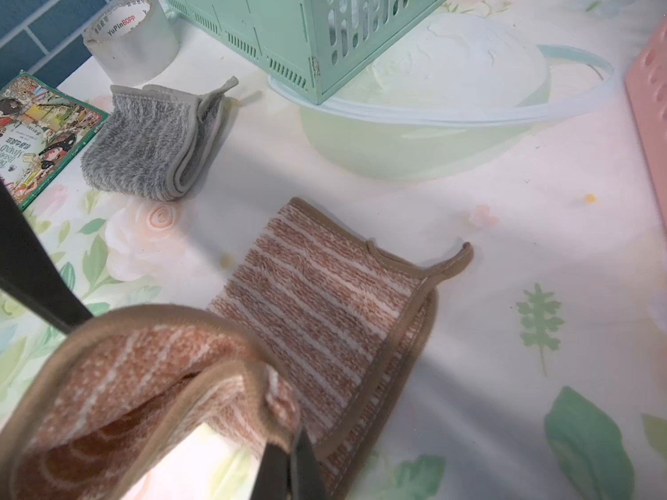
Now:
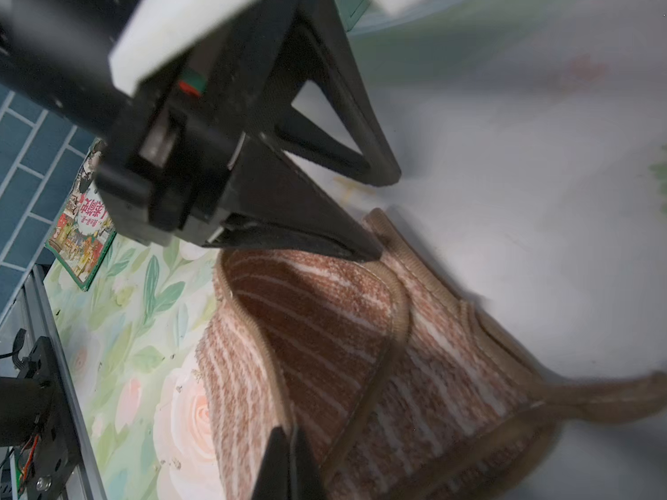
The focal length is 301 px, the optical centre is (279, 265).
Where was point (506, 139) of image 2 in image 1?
[430, 253]
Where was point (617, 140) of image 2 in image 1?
[497, 278]
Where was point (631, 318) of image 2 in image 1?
[494, 413]
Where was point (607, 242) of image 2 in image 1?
[485, 353]
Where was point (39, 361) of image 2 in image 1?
out of view
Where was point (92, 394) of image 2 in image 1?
out of view
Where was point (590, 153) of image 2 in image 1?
[481, 283]
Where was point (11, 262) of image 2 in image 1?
out of view
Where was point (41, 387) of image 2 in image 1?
out of view
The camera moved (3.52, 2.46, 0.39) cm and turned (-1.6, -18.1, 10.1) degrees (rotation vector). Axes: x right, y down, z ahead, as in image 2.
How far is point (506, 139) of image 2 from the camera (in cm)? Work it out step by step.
Same point in image 1: (430, 253)
Lens distortion: small, but non-square pixels can throw off triangulation
Estimated depth ≈ 15.0 cm
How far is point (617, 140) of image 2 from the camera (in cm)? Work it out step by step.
Same point in image 1: (497, 278)
Lens distortion: small, but non-square pixels can throw off triangulation
Estimated depth ≈ 12.5 cm
